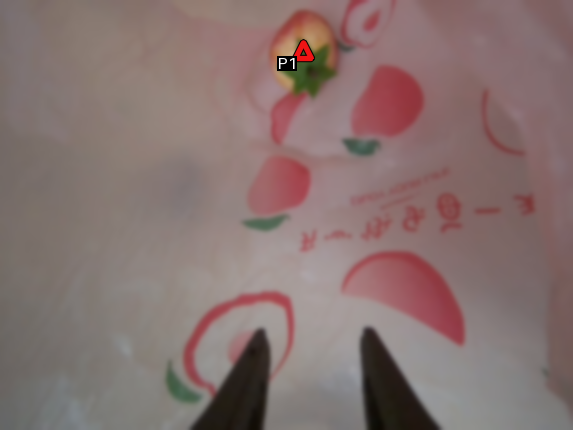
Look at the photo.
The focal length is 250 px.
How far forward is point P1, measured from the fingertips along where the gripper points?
163 mm
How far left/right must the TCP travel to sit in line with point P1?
left by 6 mm
